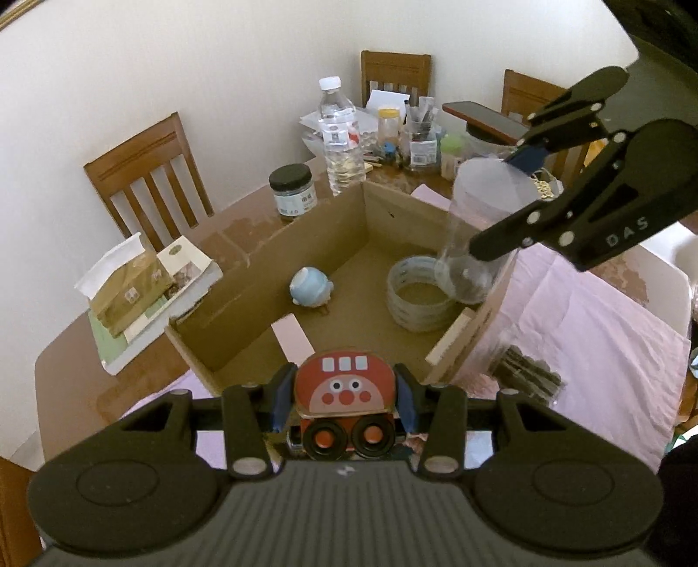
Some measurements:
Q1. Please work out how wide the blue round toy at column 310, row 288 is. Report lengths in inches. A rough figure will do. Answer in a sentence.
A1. Width-wise, the blue round toy at column 310, row 288 comes in at 2 inches.

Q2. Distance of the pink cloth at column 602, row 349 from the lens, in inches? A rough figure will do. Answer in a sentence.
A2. The pink cloth at column 602, row 349 sits 12 inches from the camera.

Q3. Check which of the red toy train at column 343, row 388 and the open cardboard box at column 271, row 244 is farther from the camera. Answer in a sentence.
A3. In terms of distance to the camera, between the red toy train at column 343, row 388 and the open cardboard box at column 271, row 244 the larger belongs to the open cardboard box.

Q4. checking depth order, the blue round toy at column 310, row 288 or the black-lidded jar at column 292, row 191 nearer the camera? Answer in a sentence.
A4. Between the blue round toy at column 310, row 288 and the black-lidded jar at column 292, row 191, the lens is nearest to the blue round toy.

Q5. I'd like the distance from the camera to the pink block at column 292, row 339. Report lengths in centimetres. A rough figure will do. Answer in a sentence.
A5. From the viewpoint of this photo, the pink block at column 292, row 339 is 33 centimetres away.

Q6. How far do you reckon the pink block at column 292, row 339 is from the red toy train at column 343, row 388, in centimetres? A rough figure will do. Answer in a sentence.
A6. The vector from the pink block at column 292, row 339 to the red toy train at column 343, row 388 has a length of 21 centimetres.

